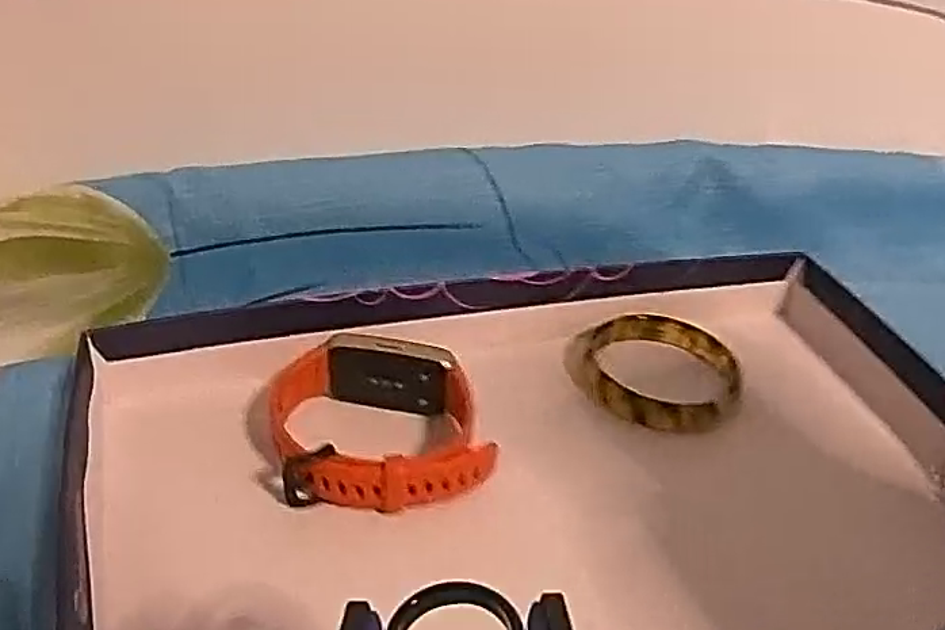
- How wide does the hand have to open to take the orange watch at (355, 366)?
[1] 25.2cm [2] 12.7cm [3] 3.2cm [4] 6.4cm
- [4]
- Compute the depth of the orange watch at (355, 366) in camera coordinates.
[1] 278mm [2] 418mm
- [1]
